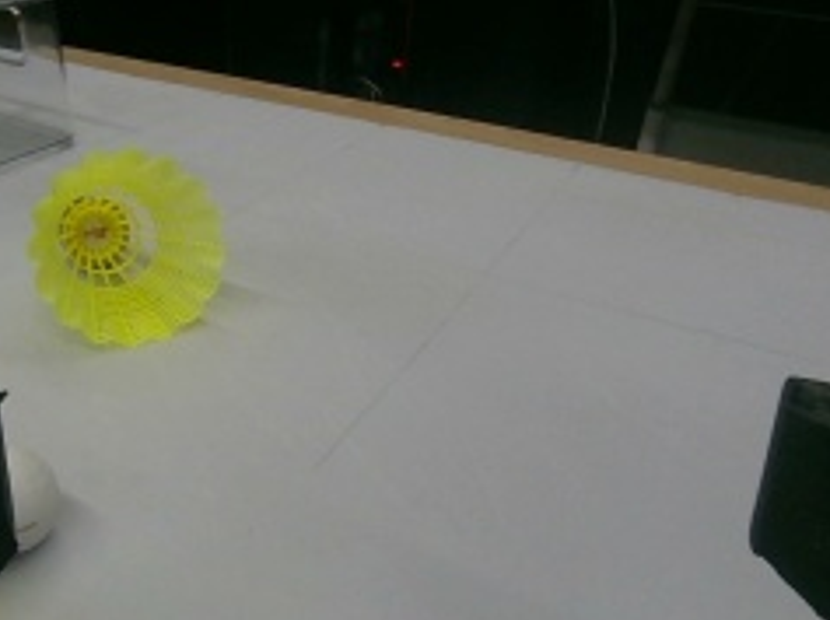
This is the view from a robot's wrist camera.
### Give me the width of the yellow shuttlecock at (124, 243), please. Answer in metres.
0.064 metres

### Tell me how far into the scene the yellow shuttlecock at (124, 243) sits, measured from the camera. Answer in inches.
10.5 inches

